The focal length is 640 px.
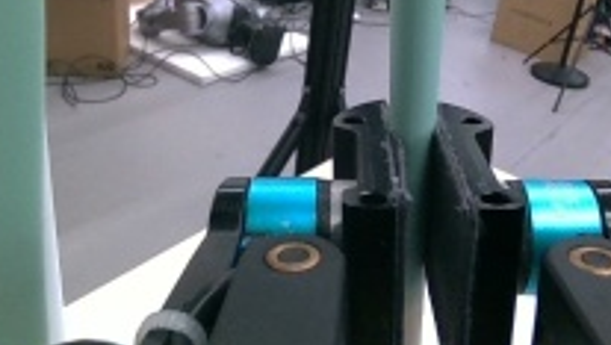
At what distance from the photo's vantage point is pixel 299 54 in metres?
2.79

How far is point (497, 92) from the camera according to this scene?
2.67 m

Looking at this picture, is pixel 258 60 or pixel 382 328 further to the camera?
pixel 258 60

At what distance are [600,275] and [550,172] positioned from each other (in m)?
2.21

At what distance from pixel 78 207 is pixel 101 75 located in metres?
0.84

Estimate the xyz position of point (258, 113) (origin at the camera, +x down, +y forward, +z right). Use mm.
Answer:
(-212, 2279, -164)

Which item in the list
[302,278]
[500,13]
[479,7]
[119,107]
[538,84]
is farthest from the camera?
[479,7]

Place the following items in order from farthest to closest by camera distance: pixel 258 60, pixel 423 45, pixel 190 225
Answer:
1. pixel 258 60
2. pixel 190 225
3. pixel 423 45

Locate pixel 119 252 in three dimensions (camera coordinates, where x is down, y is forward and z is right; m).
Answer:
(0.187, 1.575, -0.440)

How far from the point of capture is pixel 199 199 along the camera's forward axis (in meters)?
1.80

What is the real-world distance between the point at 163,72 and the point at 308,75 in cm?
104.3

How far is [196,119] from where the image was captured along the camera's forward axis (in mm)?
2187

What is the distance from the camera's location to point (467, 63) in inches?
115.88

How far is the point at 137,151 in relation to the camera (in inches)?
77.84

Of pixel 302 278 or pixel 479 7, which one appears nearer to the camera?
pixel 302 278

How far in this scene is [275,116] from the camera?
2277 millimetres

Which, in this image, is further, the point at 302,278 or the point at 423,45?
the point at 423,45

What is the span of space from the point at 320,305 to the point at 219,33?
104.29 inches

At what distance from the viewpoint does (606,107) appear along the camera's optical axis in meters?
2.67

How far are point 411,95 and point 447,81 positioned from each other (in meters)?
2.73

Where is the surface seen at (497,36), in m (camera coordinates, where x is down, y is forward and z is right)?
(-0.710, 3.254, 1.005)

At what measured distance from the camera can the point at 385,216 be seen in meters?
0.08

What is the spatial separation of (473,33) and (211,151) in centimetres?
189.5
